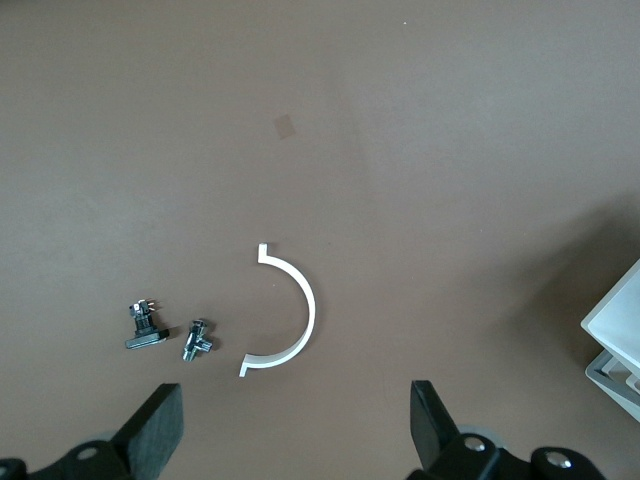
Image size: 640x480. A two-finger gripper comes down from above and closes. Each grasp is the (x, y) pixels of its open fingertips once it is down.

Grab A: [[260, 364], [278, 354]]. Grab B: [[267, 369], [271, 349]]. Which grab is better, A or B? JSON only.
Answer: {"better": "B", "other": "too_narrow"}

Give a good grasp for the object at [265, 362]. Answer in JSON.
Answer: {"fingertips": [[300, 321], [320, 324]]}

